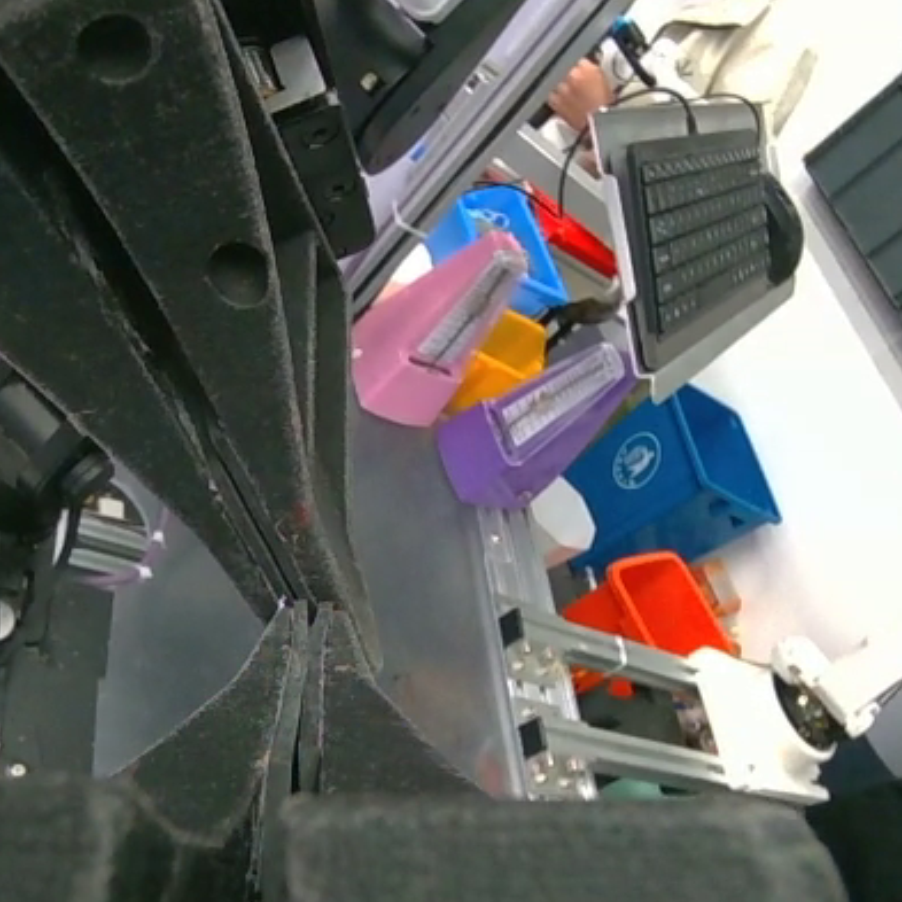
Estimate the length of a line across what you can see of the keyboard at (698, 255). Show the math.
Physical span ≈ 14.1 cm
Opposite edges: (687, 135), (706, 330)
Span in pixels = √((706 - 687)² + (330 - 135)²) = 196 px
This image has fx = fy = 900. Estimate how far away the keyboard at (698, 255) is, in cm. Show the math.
Depth = focal length · physical span / span in pixels = 900 · 14.1 / 196 = 64.7 cm
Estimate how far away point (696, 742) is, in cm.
94.0
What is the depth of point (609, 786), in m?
0.86
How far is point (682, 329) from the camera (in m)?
0.64
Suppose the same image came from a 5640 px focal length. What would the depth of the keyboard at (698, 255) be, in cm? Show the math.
Depth = focal length · physical span / span in pixels = 5640 · 14.1 / 196 = 405.7 cm
